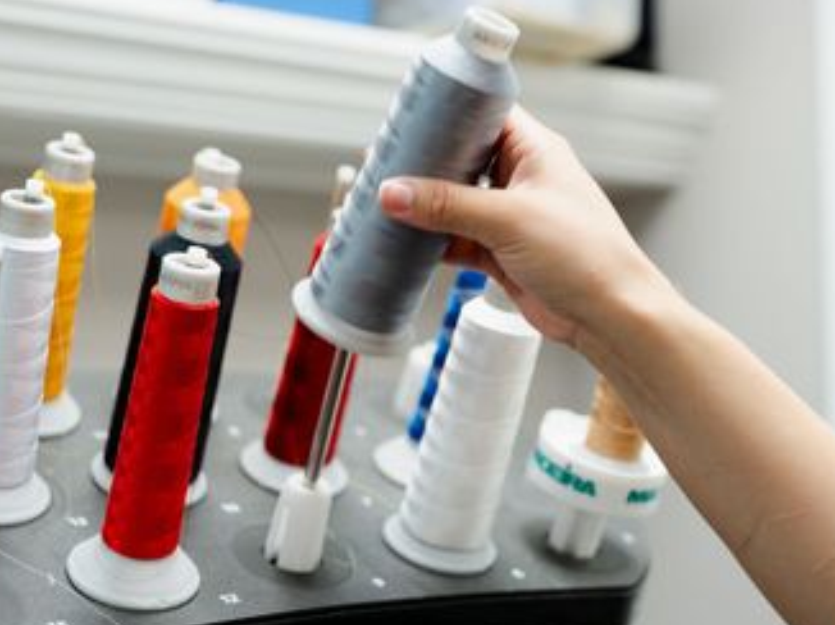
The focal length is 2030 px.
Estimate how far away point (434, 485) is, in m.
0.801
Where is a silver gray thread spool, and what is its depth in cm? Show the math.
Position in the image: (418, 147)
Edges: (336, 344), (495, 14)
Apparent size = sqrt((495 - 336)^2 + (344 - 14)^2) = 366 px
Physical size: about 12.4 cm
Depth = focal length * physical size / apparent size = 2030 * 12.4 / 366 = 68.8 cm
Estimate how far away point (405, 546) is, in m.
0.806
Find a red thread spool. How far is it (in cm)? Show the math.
Position in the image: (162, 423)
Edges: (137, 559), (195, 247)
Apparent size = sqrt((195 - 137)^2 + (559 - 247)^2) = 317 px
Physical size: about 11.0 cm
Depth = focal length * physical size / apparent size = 2030 * 11.0 / 317 = 70.4 cm
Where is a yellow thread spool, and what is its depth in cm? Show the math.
Position in the image: (70, 244)
Edges: (57, 431), (72, 134)
Apparent size = sqrt((72 - 57)^2 + (431 - 134)^2) = 297 px
Physical size: about 11.3 cm
Depth = focal length * physical size / apparent size = 2030 * 11.3 / 297 = 77.2 cm
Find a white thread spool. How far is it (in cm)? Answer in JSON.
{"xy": [14, 365], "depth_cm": 72.6}
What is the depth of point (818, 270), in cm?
110.8
